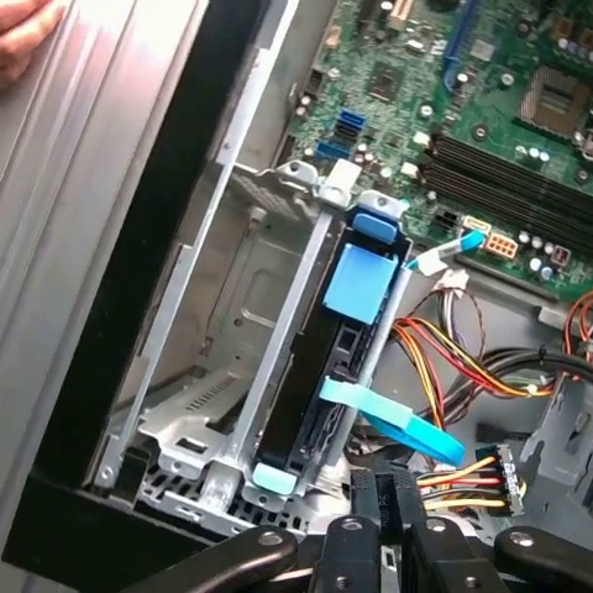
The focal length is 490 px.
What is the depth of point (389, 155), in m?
0.323
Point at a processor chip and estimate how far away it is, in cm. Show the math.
Position in the image: (556, 99)
Endpoints: (527, 91), (585, 113)
Size in the image = √((585 - 527)² + (113 - 91)²) = 62 px
Physical size ≈ 4.1 cm
Depth = focal length × physical size / size in the image = 490 × 4.1 / 62 = 32.4 cm
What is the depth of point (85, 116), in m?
0.340
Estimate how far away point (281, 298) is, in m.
0.342
